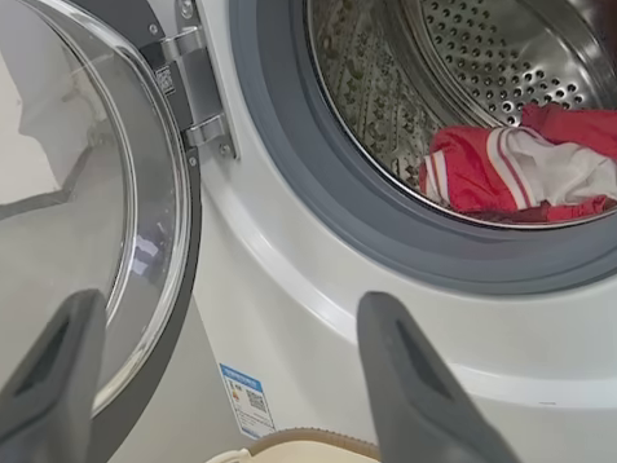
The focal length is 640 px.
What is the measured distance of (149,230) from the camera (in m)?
0.464

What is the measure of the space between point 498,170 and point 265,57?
0.639 ft

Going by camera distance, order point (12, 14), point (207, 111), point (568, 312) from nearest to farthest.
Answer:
point (12, 14) < point (568, 312) < point (207, 111)

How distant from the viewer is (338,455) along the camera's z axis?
1.841ft

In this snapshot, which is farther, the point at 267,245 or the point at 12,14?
the point at 267,245

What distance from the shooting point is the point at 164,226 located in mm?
474

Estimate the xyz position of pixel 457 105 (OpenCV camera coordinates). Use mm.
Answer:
(144, -124, 636)

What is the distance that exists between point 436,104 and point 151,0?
29.6cm

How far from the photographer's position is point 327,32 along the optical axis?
0.529 metres

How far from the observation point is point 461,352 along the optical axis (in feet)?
1.570

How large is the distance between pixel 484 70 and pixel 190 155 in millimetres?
309

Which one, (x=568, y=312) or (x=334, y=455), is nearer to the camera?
(x=568, y=312)

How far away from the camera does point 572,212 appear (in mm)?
483

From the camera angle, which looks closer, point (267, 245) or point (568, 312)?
point (568, 312)

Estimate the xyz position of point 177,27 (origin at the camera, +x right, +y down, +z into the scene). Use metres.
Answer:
(-0.099, -0.157, 0.469)

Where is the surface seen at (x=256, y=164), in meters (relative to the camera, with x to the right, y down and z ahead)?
(-0.041, -0.054, 0.505)

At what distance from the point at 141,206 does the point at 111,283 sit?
2.42 inches

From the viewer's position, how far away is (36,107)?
1.253ft

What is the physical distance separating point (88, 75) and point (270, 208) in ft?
0.614

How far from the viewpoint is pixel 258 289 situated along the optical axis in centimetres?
55.7

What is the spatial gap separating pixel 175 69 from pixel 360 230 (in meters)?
0.185

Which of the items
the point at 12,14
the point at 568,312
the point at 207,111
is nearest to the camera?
the point at 12,14

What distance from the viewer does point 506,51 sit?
24.30 inches
